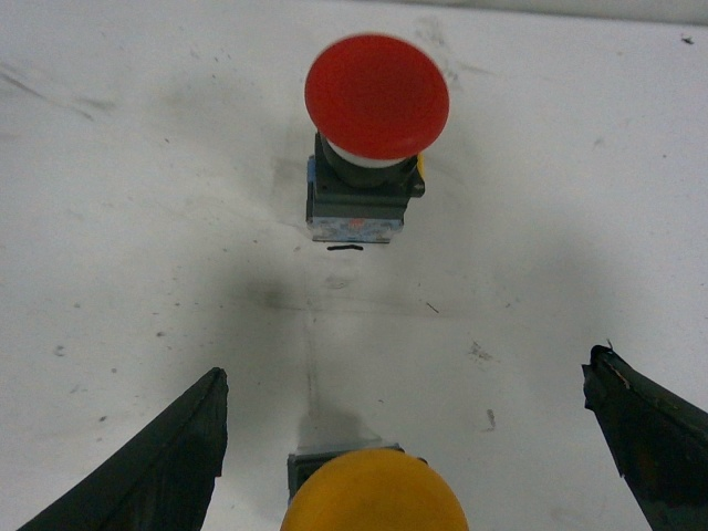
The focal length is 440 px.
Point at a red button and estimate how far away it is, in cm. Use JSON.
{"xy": [377, 99], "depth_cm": 11.4}
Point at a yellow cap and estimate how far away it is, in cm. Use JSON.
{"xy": [377, 489], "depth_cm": 8.7}
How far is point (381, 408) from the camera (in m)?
0.164
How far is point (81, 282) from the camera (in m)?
0.167
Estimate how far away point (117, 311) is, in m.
0.165
